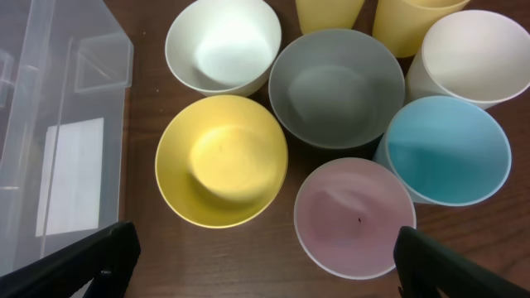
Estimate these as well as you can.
**Question:** A speaker who always confuses left and right asks for 'the left one' of the light blue cup at (444, 151) and the pink cup at (354, 207) in this picture. Which do they actually want, the light blue cup at (444, 151) or the pink cup at (354, 207)?
**Answer:** The light blue cup

**Question:** If this photo were turned upside down, which would then appear lower in it: the white cup at (224, 40) or the light blue cup at (444, 151)?
**Answer:** The white cup

**Question:** Which way do you tap the white cup at (224, 40), right or left in this view, to open the gap between it and the light blue cup at (444, 151)?
**Answer:** Left

**Question:** Looking at a transparency of this image from the side where it reads correctly, is the pink cup at (354, 207) to the left or right?
**Answer:** Right

**Question:** Trimming the image from the bottom edge upward, which of the pink cup at (354, 207) or the white cup at (224, 40) stays visible longer?
**Answer:** The white cup

